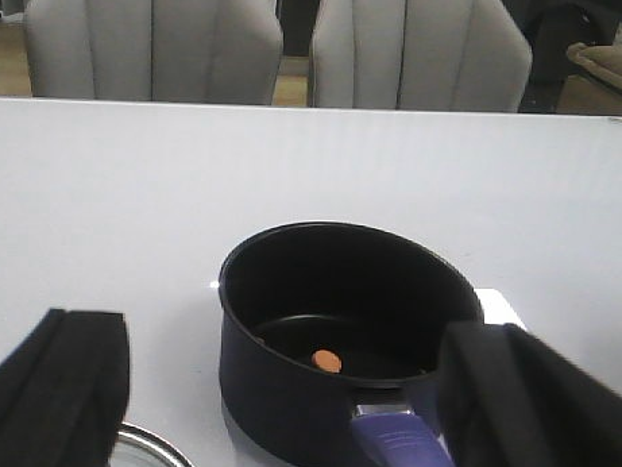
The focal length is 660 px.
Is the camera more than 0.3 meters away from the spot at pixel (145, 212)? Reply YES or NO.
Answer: YES.
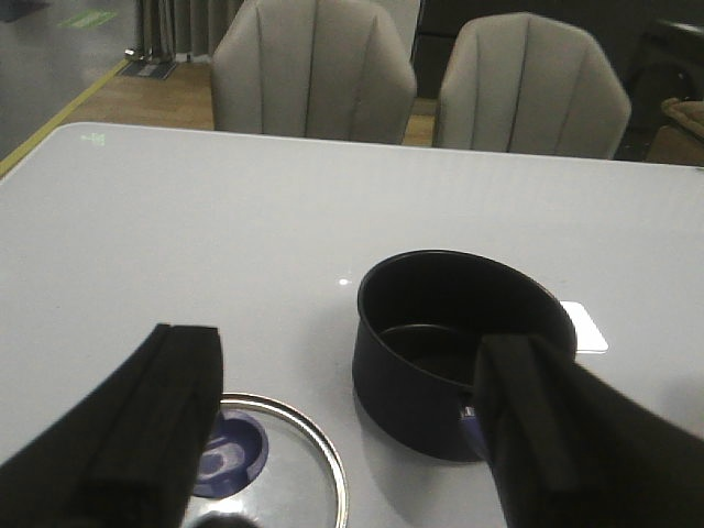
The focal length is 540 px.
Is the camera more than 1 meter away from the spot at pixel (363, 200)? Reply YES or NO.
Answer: NO.
